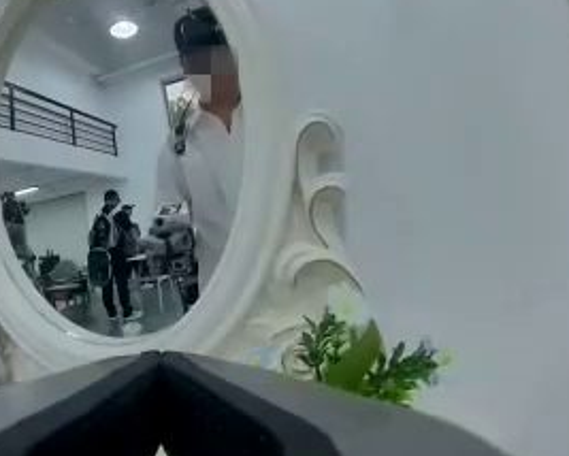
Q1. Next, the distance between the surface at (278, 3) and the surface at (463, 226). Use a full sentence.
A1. Measured point to point, the surface at (278, 3) and the surface at (463, 226) are 0.32 m apart.

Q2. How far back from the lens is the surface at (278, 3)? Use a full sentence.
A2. The picture puts the surface at (278, 3) at a depth of 0.33 m.

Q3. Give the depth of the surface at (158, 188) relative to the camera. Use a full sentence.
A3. The camera is separated from the surface at (158, 188) by 0.38 m.

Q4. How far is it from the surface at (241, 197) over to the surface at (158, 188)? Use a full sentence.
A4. The straight-line distance between the surface at (241, 197) and the surface at (158, 188) is 0.12 m.

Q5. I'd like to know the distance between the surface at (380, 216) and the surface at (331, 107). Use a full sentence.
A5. The surface at (380, 216) and the surface at (331, 107) are 0.12 m apart.

